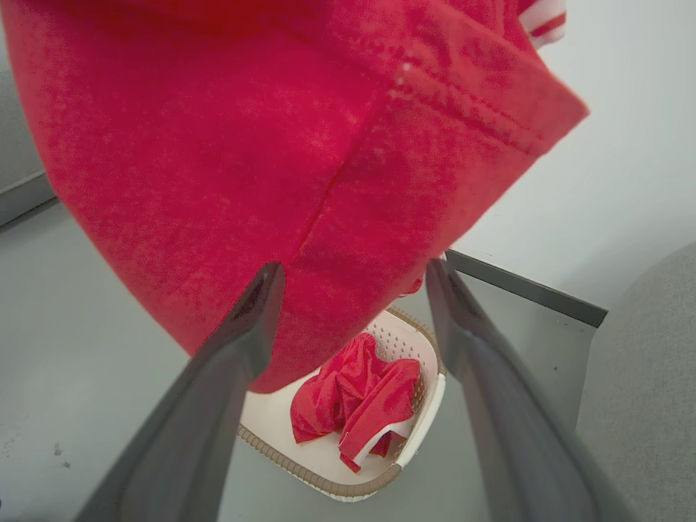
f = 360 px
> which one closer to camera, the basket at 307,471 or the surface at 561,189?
The basket at 307,471
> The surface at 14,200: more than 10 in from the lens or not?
Yes
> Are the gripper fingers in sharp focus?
No, they look blurry, especially toward the bottom of the photo.
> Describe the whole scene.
A large piece of red fabric hangs in front of the camera, with two dark gripper fingers reaching in from the bottom. Below it, a cream basket with a tan rim holds more red cloth with white trim. The basket sits on a grey floor near a white wall with a dark baseboard, and there is a grey rounded surface on the right.
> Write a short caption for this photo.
Red clothing above a laundry basket
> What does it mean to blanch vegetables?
Boil them briefly, then chill in ice water
